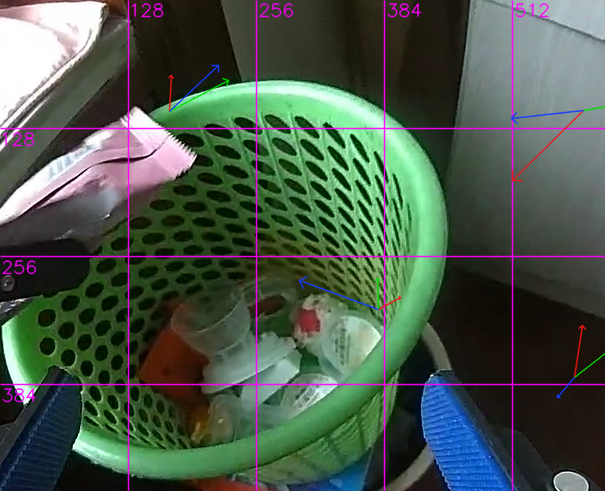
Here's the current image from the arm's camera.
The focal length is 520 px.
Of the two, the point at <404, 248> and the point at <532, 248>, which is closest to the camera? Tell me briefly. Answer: The point at <404, 248> is closest.
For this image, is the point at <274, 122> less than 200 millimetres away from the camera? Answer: no
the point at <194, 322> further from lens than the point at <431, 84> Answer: no
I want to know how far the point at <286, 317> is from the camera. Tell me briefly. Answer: Roughly 463 millimetres.
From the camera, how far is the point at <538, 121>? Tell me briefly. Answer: Estimated at 513 millimetres.
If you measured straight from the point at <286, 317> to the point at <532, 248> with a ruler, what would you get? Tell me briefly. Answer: I'd say 422 millimetres.
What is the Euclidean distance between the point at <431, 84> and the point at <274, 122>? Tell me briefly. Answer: About 405 millimetres, straight-line.
